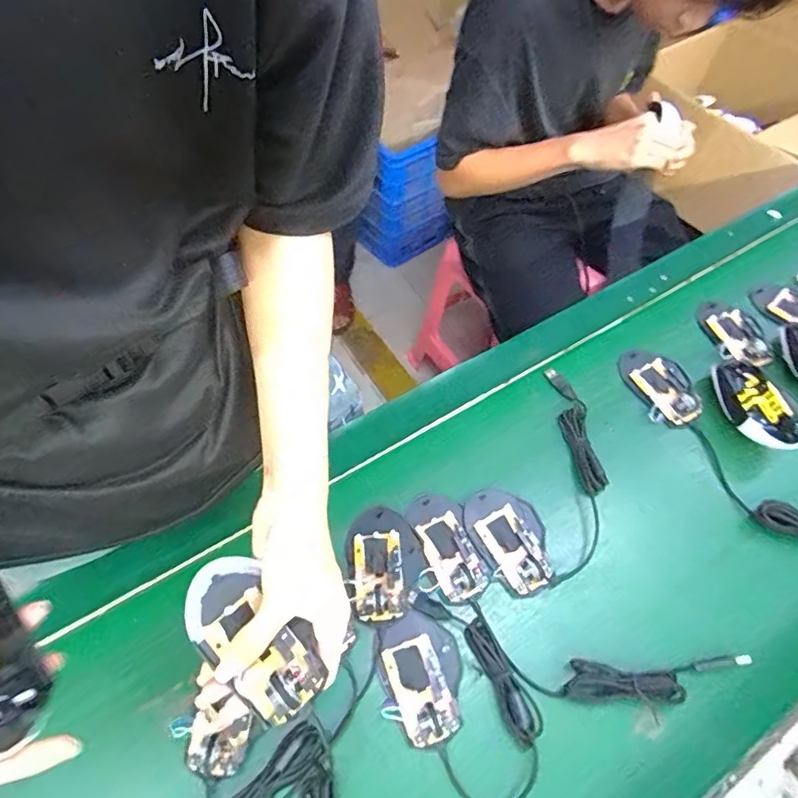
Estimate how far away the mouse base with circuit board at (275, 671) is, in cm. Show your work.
Endpoints: (198, 571), (309, 702)
Actual size ≈ 11.5 cm
Size in the image = sqrt((309 - 198)^2 + (702 - 571)^2) = 172 px
Focal length ≈ 530 px
Depth = focal length * actual size / size in the image = 530 * 11.5 / 172 = 35.4 cm
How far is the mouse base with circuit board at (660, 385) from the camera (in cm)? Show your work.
Endpoints: (634, 351), (690, 425)
Actual size ≈ 10.9 cm
Size in the image = sqrt((690 - 634)^2 + (425 - 351)^2) = 93 px
Depth = focal length * actual size / size in the image = 530 * 10.9 / 93 = 62.1 cm
